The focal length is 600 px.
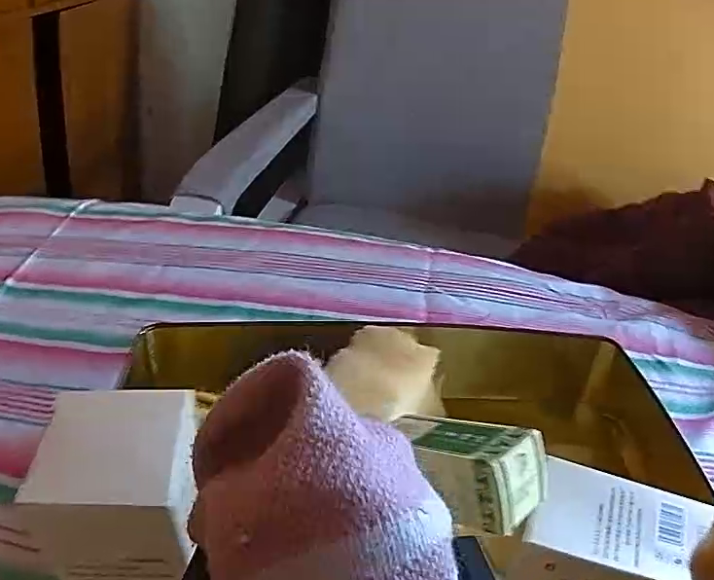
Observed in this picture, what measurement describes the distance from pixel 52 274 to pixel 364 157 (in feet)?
2.005

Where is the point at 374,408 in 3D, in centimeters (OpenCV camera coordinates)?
(0.7, 4.9, 24.4)

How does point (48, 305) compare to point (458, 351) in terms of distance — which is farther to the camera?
point (48, 305)

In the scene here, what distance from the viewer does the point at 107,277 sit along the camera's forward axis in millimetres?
403

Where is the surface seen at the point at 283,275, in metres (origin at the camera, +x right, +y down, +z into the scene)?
(-0.052, -0.010, 0.425)

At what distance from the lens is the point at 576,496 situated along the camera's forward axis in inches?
8.19

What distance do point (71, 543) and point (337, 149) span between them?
845mm

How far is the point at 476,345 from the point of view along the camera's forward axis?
314mm

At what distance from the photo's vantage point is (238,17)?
95.4 cm

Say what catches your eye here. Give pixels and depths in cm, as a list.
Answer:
- green box (487, 462): 18.5 cm
- gold tin (546, 350): 32.0 cm
- pink striped sock (332, 569): 7.9 cm

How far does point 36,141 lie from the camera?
86.5 cm

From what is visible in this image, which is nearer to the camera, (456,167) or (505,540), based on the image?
(505,540)

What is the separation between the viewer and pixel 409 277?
0.440 m

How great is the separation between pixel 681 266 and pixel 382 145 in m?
0.539

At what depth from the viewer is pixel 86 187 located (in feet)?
3.350

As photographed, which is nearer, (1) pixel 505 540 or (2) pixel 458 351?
(1) pixel 505 540

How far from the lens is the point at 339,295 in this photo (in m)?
0.411

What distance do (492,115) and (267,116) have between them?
0.339 meters
